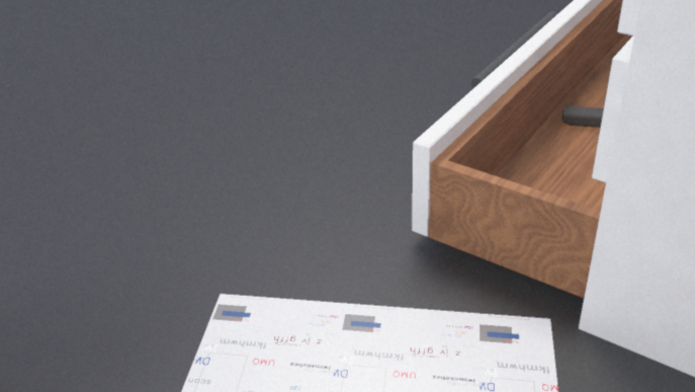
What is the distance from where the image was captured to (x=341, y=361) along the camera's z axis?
1.461 feet

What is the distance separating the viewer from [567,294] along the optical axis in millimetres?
484

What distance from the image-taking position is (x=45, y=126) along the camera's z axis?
0.683 meters

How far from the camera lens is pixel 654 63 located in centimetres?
34.9

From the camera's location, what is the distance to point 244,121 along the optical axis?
0.676 meters

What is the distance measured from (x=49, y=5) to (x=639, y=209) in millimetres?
788

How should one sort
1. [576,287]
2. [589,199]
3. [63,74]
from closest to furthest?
[576,287], [589,199], [63,74]

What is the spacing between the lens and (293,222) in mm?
554

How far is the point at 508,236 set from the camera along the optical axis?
0.477 metres

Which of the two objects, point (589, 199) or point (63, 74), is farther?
point (63, 74)

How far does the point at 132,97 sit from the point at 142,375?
1.162ft

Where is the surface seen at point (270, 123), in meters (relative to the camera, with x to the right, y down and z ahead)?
(-0.069, -0.065, 0.671)

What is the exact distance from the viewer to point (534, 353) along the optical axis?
44.5cm

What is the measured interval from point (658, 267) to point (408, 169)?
237 millimetres

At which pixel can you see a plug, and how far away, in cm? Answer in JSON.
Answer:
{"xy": [583, 116], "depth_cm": 61.4}

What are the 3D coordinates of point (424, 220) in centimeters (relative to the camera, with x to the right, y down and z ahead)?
(5.2, 1.6, 51.0)

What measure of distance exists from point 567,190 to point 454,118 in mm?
112
